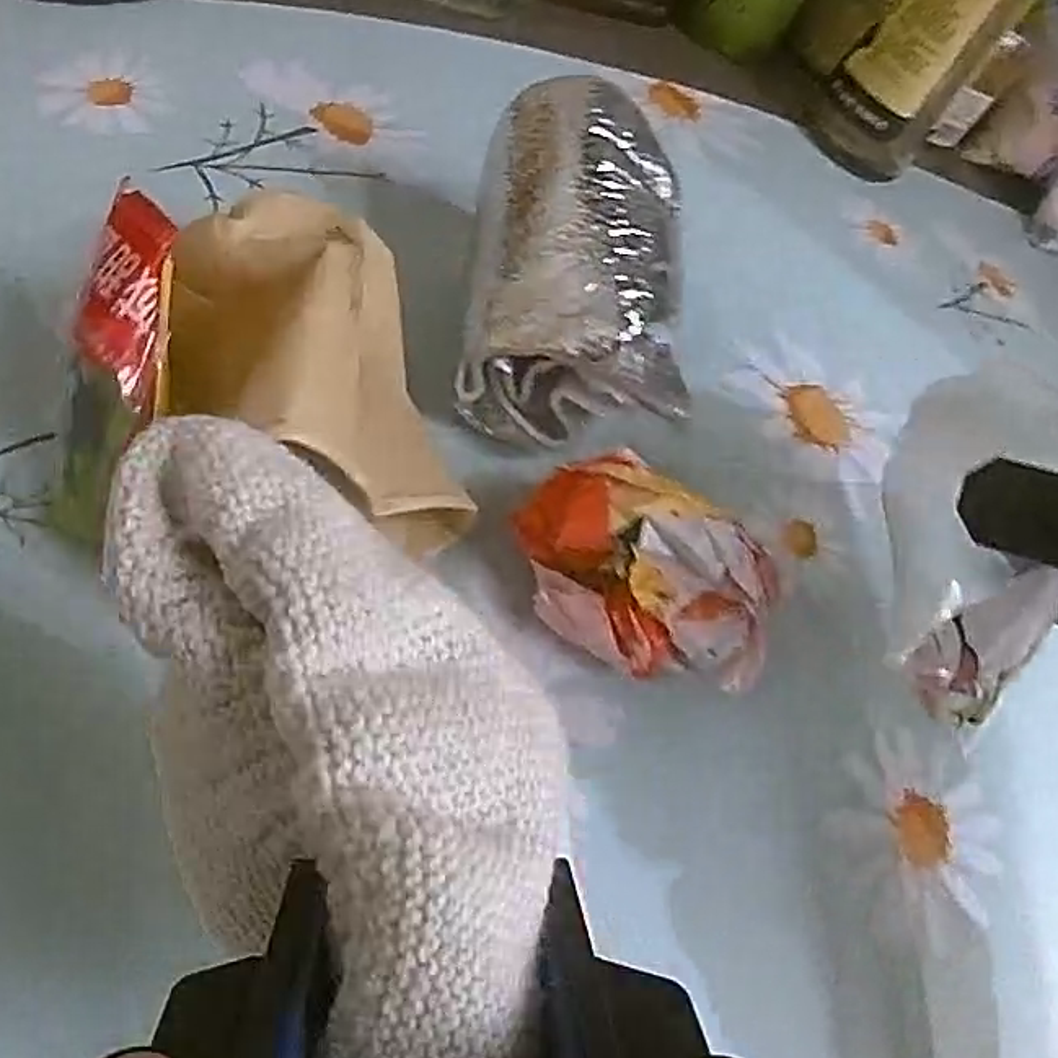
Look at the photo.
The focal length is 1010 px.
Question: If the photo is rotated 90 degrees clockwise, which ends up farther left: the balled red-and-yellow wrapper at pixel (643, 568) or the crumpled silver foil pouch?
Answer: The balled red-and-yellow wrapper.

Question: If a printed copy of the photo were rotated by 180 degrees twice, where would the crumpled tan paper bag at pixel (304, 370) be, right or left?
Answer: Left.

Question: If the camera swivels sideways, in which direction, left or right, is the crumpled tan paper bag at pixel (304, 370) lost before it is ever centred?
Answer: Right.

Question: Which side edge, right or left, could the red printed snack wrapper at pixel (127, 305) reach with the shorter sideways trip?
Answer: Left.

